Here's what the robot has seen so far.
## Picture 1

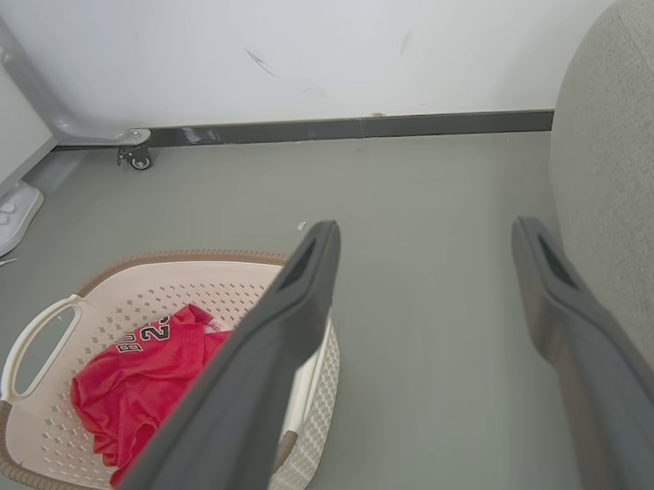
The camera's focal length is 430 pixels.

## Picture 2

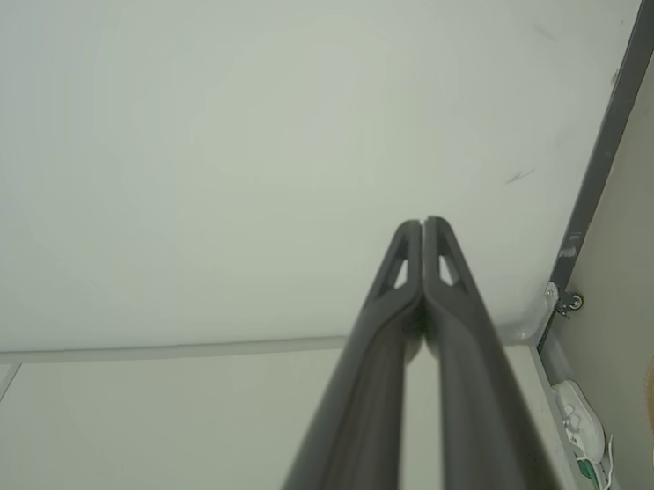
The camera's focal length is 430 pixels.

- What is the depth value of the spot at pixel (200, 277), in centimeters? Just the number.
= 91.1
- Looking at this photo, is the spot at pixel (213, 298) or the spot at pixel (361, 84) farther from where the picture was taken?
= spot at pixel (213, 298)
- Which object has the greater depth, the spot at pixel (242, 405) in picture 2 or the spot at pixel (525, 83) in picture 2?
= spot at pixel (242, 405) in picture 2
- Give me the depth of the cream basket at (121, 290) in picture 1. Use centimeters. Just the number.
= 53.2
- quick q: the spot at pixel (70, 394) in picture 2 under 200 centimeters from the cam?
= Yep.
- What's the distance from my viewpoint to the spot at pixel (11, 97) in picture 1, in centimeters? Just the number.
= 82.8
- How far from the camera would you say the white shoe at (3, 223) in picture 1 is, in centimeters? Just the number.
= 83.1
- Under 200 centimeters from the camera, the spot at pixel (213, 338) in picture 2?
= Yep.
